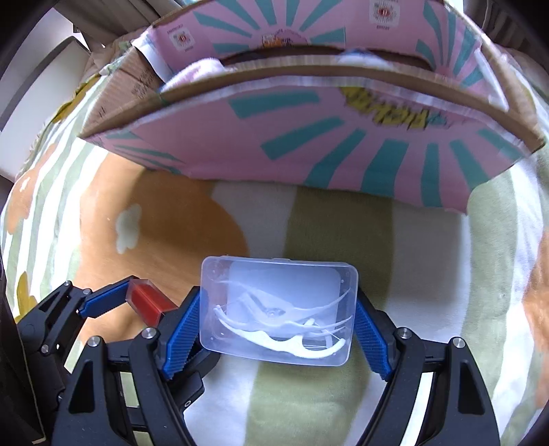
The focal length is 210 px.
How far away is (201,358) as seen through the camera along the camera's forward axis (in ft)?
0.291

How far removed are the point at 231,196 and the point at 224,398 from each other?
13.9cm

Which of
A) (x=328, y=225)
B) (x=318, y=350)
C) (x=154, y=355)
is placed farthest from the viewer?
(x=328, y=225)

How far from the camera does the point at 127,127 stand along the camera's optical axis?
8.6 cm

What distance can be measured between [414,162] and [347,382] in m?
0.121

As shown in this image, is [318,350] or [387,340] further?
[318,350]

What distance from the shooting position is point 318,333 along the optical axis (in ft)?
0.295

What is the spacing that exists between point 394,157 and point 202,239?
0.408 feet

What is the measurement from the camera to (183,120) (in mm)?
82

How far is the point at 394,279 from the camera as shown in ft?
0.337

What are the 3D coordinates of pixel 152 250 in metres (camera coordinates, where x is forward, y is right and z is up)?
(0.144, -0.096, -0.013)

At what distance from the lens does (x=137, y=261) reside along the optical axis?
144 millimetres

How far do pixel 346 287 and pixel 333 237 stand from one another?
0.108ft

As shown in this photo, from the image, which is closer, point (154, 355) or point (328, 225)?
point (154, 355)

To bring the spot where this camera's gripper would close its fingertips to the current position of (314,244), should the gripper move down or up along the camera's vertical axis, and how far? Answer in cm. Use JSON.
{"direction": "up", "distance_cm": 3.1}

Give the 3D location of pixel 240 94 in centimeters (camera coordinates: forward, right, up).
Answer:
(6.4, -1.3, 5.1)

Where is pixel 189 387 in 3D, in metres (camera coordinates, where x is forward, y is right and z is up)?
(0.077, -0.043, -0.076)

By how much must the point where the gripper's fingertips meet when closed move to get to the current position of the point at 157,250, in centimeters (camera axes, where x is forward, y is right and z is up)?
(1.3, -9.1, 2.4)

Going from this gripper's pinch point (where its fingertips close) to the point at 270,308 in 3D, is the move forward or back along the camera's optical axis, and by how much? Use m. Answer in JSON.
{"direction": "back", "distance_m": 0.032}

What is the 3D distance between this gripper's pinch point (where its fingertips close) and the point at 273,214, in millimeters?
49

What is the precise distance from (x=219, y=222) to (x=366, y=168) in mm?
97

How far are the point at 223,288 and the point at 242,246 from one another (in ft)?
0.108

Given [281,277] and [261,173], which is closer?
[281,277]

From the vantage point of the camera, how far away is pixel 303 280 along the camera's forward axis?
0.323 feet

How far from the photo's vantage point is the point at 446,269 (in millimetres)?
95

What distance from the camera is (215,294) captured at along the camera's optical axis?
103 millimetres

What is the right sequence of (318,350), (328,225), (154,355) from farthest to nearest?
(328,225) → (318,350) → (154,355)
